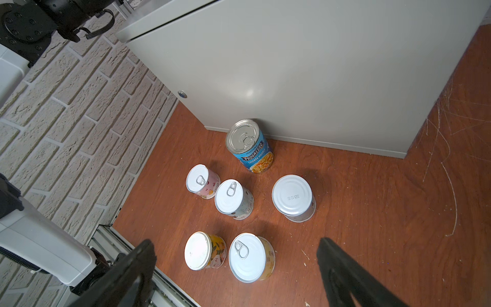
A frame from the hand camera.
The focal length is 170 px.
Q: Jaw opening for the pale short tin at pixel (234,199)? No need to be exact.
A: 94 mm
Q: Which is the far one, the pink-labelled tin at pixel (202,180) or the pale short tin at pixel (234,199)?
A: the pink-labelled tin
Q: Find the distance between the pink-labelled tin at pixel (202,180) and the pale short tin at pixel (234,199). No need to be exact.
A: 115 mm
